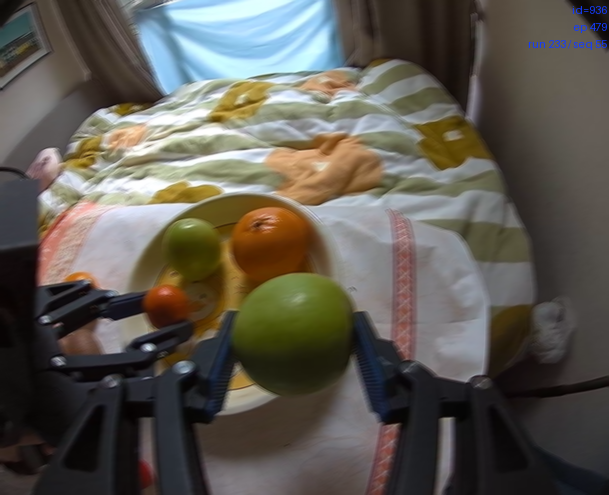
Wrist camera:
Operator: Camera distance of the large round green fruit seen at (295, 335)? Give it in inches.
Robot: about 3.1 in
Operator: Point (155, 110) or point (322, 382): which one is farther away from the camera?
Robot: point (155, 110)
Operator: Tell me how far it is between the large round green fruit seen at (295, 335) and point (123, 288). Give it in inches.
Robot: about 10.1 in
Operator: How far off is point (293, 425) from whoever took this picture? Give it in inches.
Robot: about 5.9 in
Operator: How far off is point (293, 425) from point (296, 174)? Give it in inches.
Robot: about 19.8 in
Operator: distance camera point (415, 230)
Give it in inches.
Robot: about 8.9 in
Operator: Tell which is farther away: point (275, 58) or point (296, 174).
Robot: point (275, 58)
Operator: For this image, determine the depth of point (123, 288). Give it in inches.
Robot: about 9.2 in
